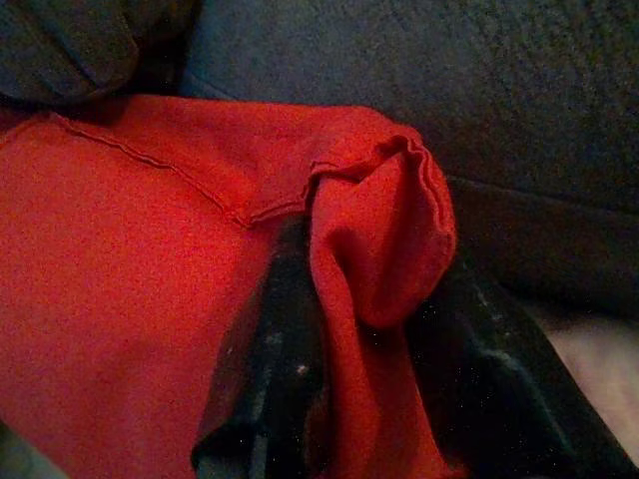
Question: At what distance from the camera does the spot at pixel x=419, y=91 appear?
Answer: It's about 10.2 centimetres away.

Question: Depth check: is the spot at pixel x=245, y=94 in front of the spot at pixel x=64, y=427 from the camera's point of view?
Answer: No.

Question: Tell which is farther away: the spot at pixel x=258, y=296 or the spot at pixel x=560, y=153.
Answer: the spot at pixel x=560, y=153

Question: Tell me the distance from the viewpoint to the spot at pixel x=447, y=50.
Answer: 9.4 centimetres.

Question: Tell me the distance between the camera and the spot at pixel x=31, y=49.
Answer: Its depth is about 12.3 centimetres.

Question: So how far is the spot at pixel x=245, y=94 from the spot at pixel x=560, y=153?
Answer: It comes to 9.9 centimetres.

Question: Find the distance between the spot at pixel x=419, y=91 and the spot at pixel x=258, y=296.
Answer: About 6.9 centimetres, straight-line.

